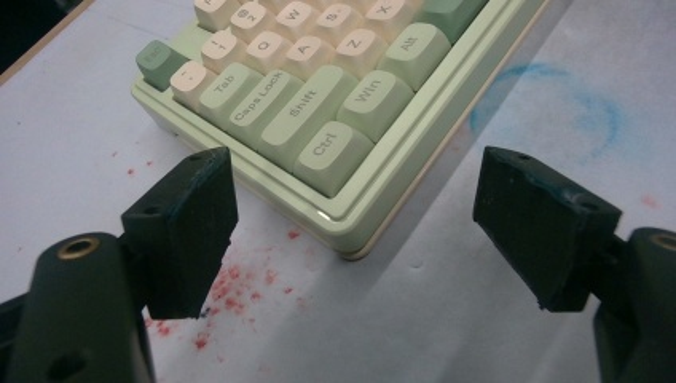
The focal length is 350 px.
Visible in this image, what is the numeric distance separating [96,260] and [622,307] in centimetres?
10.2

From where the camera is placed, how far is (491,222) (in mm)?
104

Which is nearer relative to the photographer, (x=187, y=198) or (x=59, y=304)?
(x=59, y=304)

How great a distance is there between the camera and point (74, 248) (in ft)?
0.234

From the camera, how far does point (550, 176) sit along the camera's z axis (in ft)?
0.278

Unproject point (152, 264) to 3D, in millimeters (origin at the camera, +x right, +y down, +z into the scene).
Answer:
(-41, 16, 76)

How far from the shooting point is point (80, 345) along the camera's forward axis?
0.163 ft

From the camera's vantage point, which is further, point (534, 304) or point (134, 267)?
point (534, 304)

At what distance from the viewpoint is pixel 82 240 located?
2.83 inches

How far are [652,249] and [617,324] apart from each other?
0.63 inches

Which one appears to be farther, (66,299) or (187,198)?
(187,198)

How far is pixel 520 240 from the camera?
91 millimetres

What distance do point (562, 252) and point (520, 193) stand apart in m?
0.019

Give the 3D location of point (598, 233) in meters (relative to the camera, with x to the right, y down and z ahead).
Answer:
(0.054, 0.009, 0.071)

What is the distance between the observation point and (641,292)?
0.060m

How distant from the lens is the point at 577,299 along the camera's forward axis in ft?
0.255
